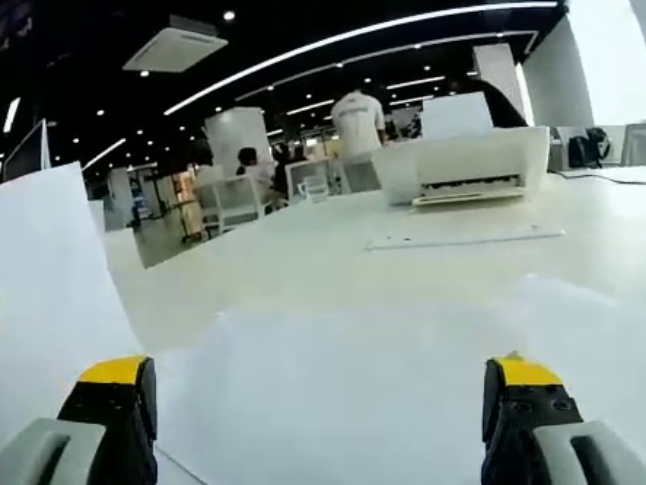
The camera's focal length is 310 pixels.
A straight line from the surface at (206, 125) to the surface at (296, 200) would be 3.7 m long.
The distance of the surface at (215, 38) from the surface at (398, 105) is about 3.7 m.
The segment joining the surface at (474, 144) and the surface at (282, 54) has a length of 4.2 m.
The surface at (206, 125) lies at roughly 5.2 m from the camera.
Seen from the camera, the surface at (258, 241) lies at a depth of 0.6 m.
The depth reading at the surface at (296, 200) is 2.8 m.
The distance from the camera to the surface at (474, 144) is 0.6 m.
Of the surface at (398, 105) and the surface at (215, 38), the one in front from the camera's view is the surface at (215, 38).
